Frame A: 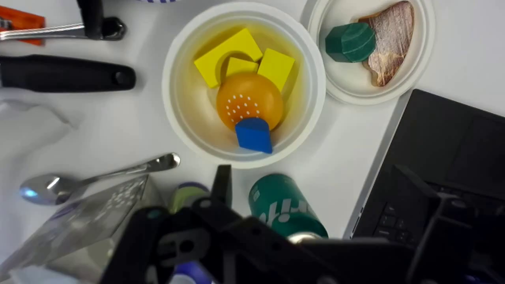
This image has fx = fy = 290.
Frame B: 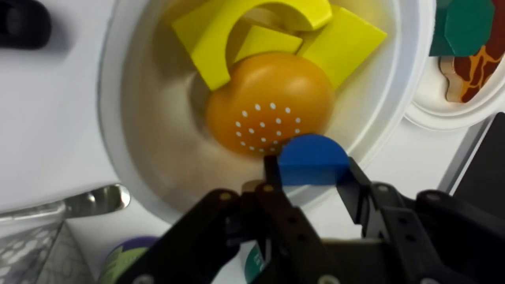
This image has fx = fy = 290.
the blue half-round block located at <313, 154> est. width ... 37 mm
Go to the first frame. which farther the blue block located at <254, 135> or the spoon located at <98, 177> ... the spoon
